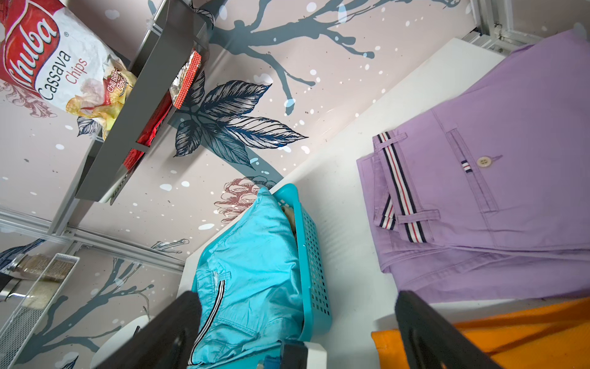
how far away is the point at [218, 65] from the camera in this shot
=> 462 mm.
How much distance separates the camera from the point at [422, 164]?
=> 334 mm.
Could you estimate how far the point at [393, 40] is from the camera?
=> 476 mm.
The point at [393, 40] and the point at [324, 113]: distance?
=> 215 mm.
Say the depth of the point at [324, 113].
=> 569 mm.
